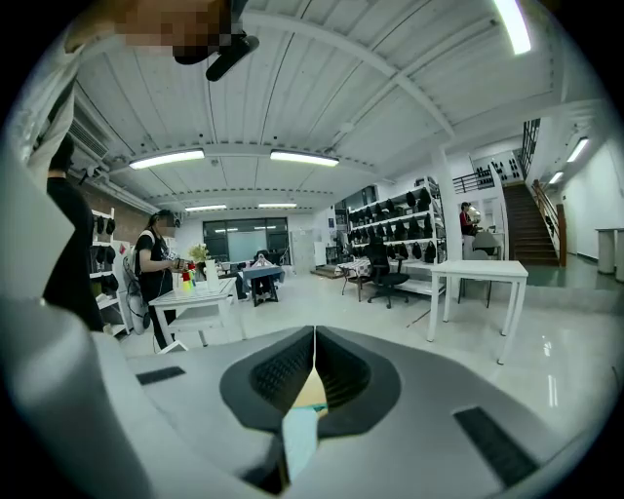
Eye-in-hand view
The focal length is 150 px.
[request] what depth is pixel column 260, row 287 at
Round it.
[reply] 123 in
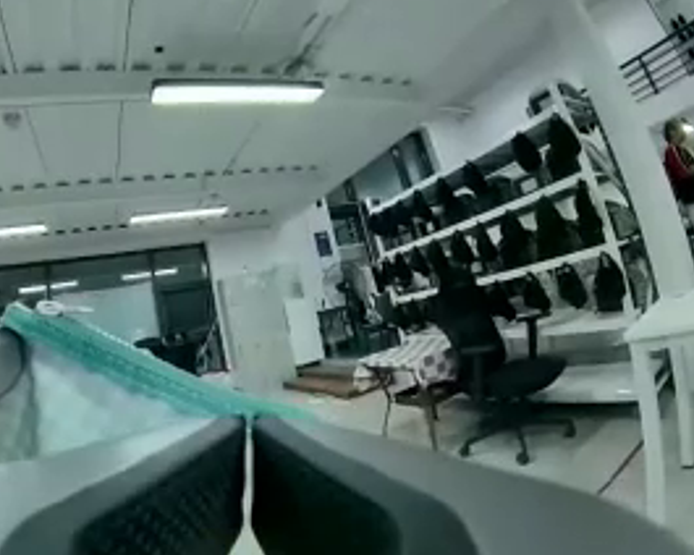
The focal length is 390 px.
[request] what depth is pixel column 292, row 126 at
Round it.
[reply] 145 in
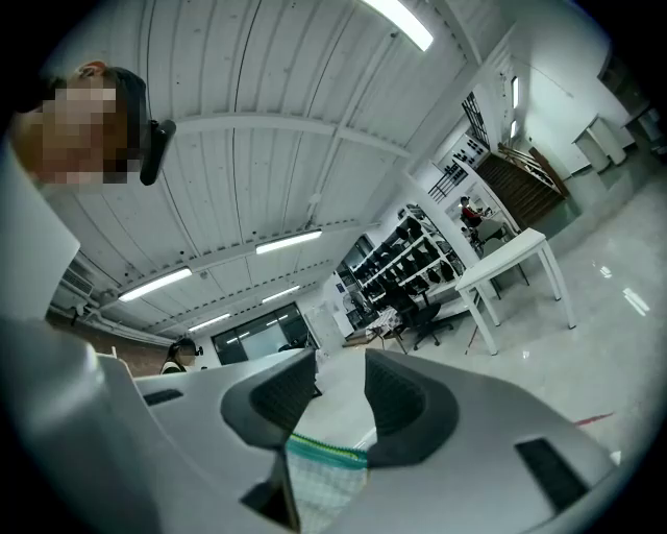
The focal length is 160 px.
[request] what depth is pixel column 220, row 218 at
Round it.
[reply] 69 in
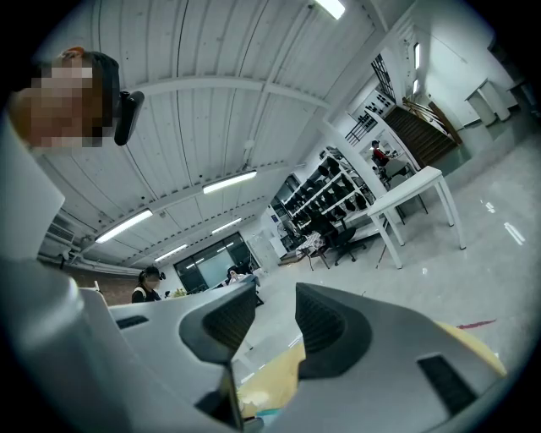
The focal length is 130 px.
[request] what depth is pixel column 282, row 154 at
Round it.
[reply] 127 in
